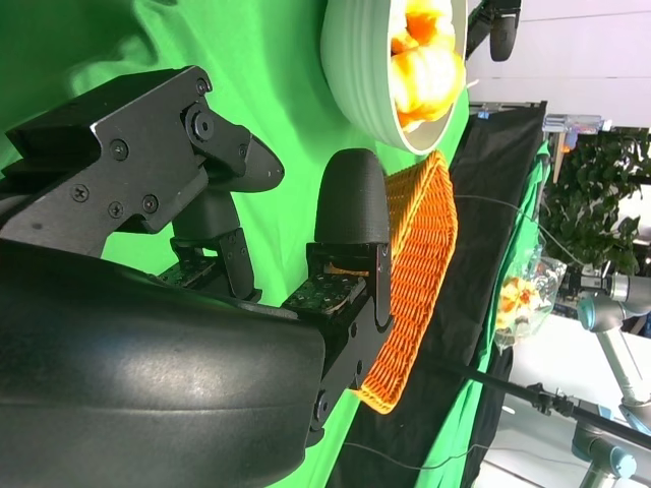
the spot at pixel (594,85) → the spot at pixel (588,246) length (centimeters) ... 207.2
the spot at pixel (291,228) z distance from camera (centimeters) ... 38.4
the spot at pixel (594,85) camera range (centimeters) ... 230.2
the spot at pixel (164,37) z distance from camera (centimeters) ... 23.9
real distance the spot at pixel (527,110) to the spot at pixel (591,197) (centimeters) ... 356.2
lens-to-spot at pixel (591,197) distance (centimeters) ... 406.0
